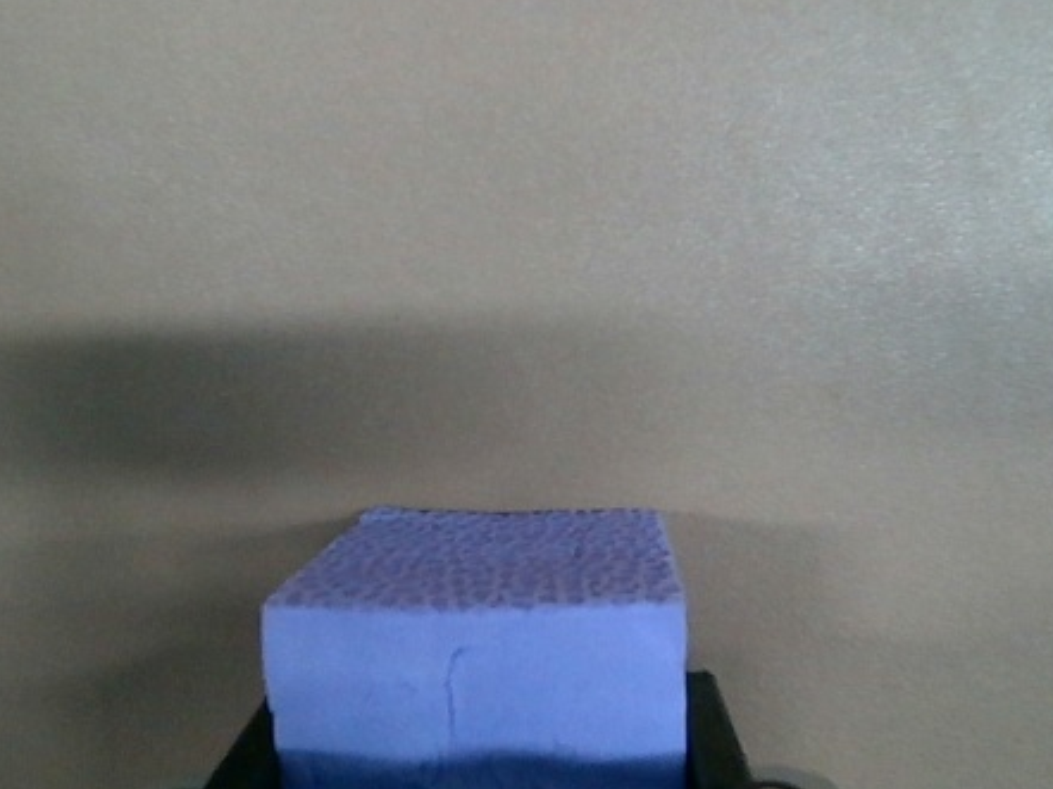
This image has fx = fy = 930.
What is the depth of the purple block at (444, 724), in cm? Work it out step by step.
Real size ≈ 5.8 cm
Opposite edges: (277, 724), (684, 724)
Size in pixels = 684 - 277 = 407 px
Depth = focal length × real size / size in pixels = 930 × 5.8 / 407 = 13.3 cm
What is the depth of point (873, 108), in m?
0.17
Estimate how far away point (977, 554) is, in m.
0.18
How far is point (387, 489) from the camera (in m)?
0.18
